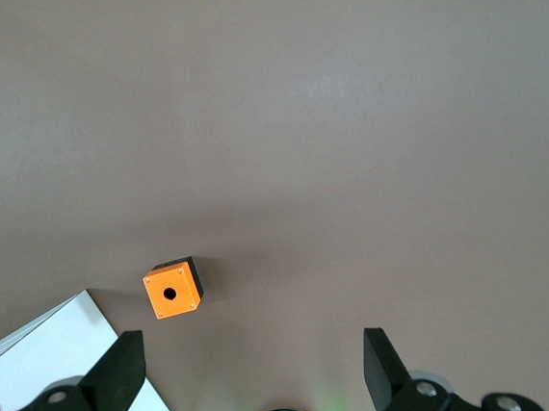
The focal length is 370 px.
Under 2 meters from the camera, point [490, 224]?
Yep
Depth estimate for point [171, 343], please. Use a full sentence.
The camera sees point [171, 343] at a depth of 0.713 meters.
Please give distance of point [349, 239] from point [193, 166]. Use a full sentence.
The real-world distance between point [349, 239] and point [193, 166] is approximately 0.304 meters.
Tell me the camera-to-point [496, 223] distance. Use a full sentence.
Looking through the camera, point [496, 223] is about 0.654 meters away.
